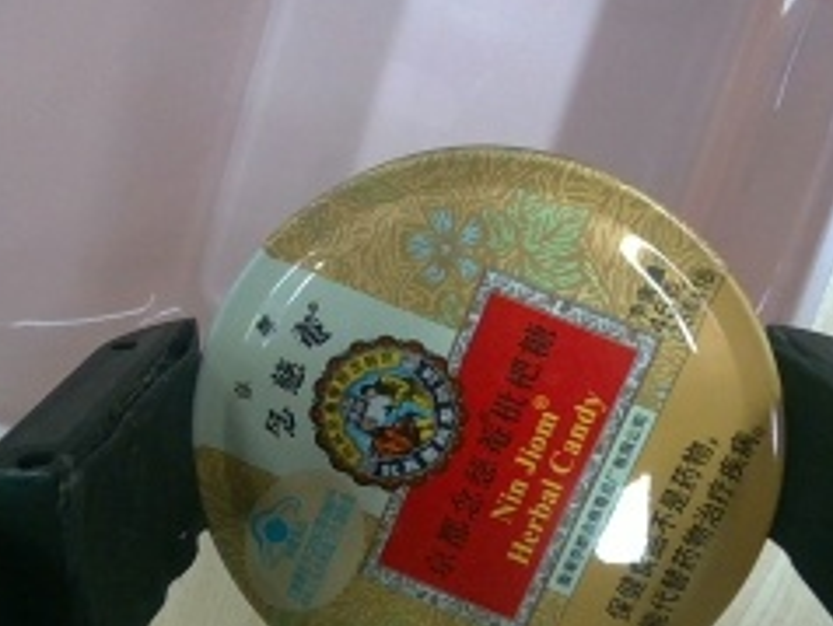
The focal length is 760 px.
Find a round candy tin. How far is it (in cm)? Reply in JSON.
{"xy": [484, 400], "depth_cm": 8.5}
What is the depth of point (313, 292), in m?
0.086
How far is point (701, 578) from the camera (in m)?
0.088
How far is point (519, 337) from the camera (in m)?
0.084
